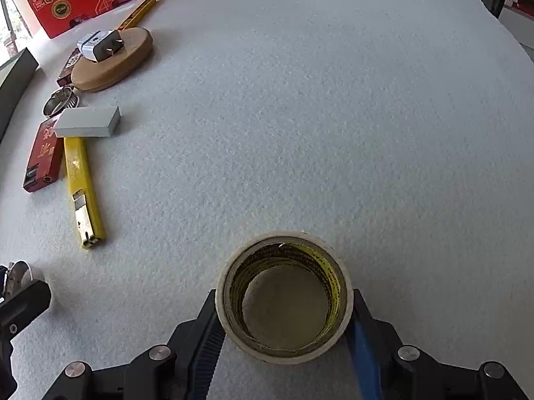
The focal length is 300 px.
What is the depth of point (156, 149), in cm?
16.7
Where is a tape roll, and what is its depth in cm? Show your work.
Position in the image: (299, 251)
Opposite edges: (241, 247), (328, 349)
Span in pixels = √((328 - 241)² + (349 - 247)²) = 134 px
Real span ≈ 4.5 cm
Distance from the camera = focal length × real span / span in pixels = 300 × 4.5 / 134 = 10.1 cm
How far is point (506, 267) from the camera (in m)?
0.13
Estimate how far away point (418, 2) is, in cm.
24.3
